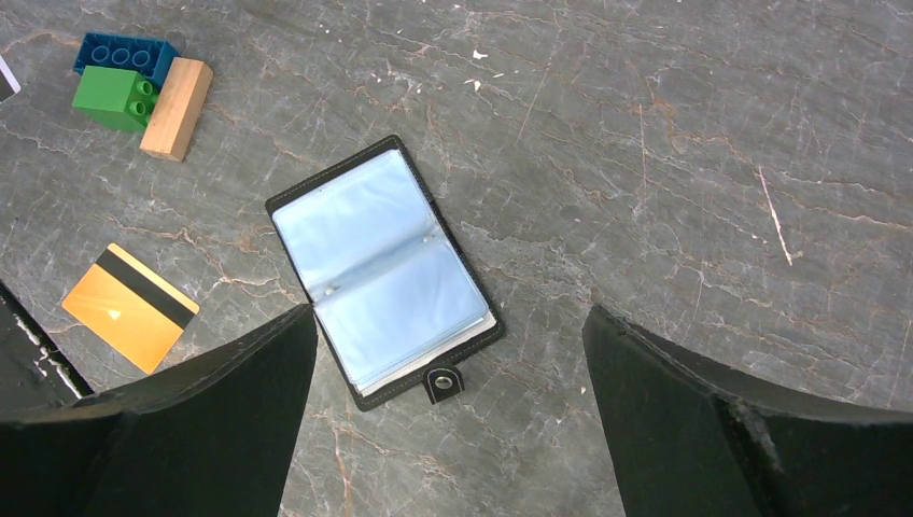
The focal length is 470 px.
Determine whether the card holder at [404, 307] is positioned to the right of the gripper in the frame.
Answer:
no
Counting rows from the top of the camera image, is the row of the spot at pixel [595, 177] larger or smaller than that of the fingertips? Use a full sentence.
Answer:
The row number is smaller for the spot at pixel [595, 177].
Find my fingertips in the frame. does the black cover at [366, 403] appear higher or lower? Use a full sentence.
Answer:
The black cover at [366, 403] is lower in the frame.
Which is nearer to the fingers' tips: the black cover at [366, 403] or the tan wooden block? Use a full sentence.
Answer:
Out of the black cover at [366, 403] and the tan wooden block, the TCP is closer to the black cover.
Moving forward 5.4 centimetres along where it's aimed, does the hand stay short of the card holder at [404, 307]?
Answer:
yes
